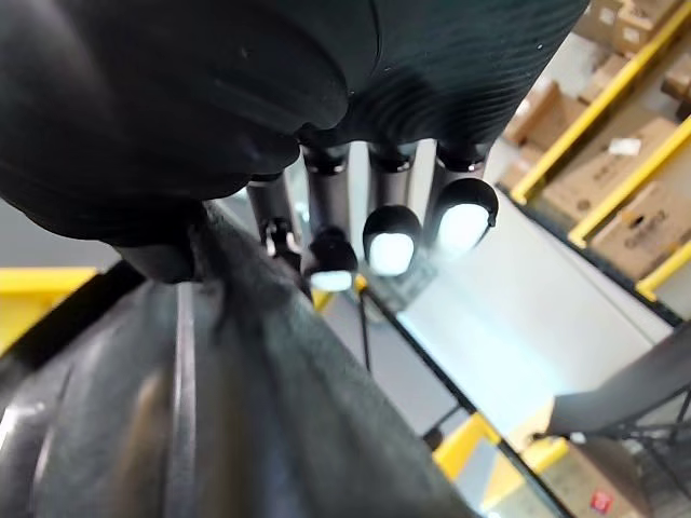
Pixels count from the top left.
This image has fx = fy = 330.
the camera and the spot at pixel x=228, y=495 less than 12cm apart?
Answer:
yes
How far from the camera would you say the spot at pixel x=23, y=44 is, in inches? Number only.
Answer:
1.7
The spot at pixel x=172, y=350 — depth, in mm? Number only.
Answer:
85
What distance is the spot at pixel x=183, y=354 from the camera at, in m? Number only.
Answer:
0.077
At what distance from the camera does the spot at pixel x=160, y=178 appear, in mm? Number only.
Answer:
60
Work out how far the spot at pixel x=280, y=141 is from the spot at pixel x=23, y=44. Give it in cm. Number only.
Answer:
3.9
